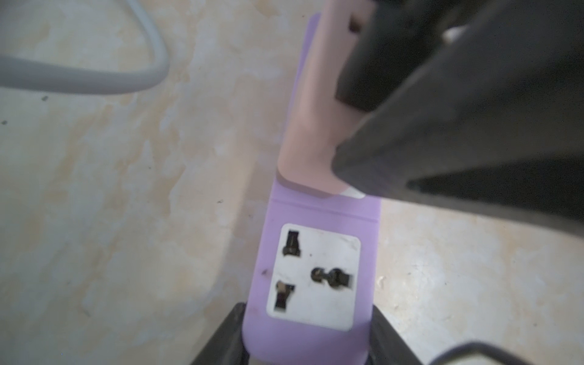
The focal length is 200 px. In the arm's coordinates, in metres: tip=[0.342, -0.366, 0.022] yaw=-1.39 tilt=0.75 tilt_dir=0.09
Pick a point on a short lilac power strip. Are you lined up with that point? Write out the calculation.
Short lilac power strip: at (280, 341)
Spot straight below the gripper: (295, 302)
Gap right in the picture ≈ -0.007 m
Gap up in the picture ≈ -0.005 m
Picture right, in the arm's axes = (cos(yaw), sin(yaw)) = (cos(-1.39), sin(-1.39)) = (0.180, -0.984)
Picture up, in the arm's axes = (-sin(yaw), cos(yaw)) = (0.984, 0.180)
Move = gap right * picture right + gap up * picture up = -0.007 * (0.180, -0.984) + (-0.005) * (0.984, 0.180) = (-0.006, 0.006) m
New position = tip + move = (0.342, -0.366) + (-0.006, 0.006) = (0.336, -0.360) m
Length of the move = sqrt((-0.006)^2 + 0.006^2) = 0.008 m
Lined up (within 0.02 m)? 0.008 < 0.02, so yes
